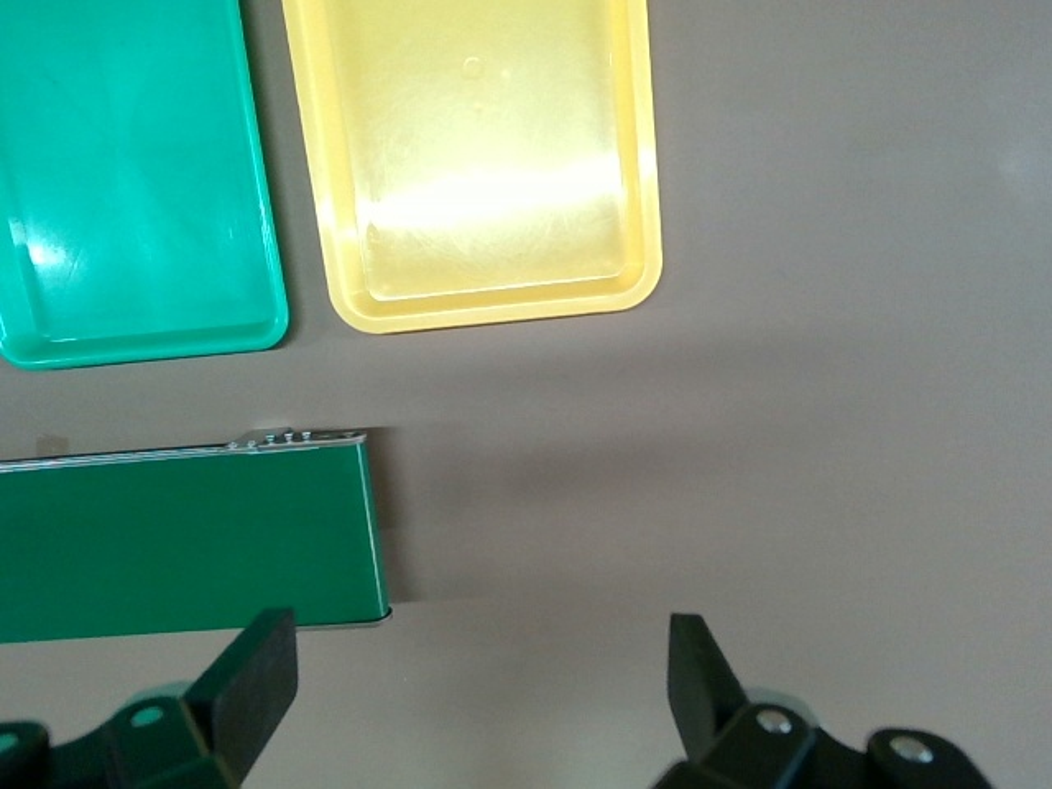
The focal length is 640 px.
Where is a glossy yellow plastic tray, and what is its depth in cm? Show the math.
Location: (477, 163)
Edges: (310, 168), (654, 147)
Size in pixels = sqrt((654 - 310)^2 + (168 - 147)^2) = 345 px
Actual size: about 26.5 cm
Distance from the camera = focal length * actual size / size in pixels = 640 * 26.5 / 345 = 49.2 cm
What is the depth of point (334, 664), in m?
0.608
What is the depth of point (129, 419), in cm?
56.3
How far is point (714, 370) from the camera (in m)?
0.538
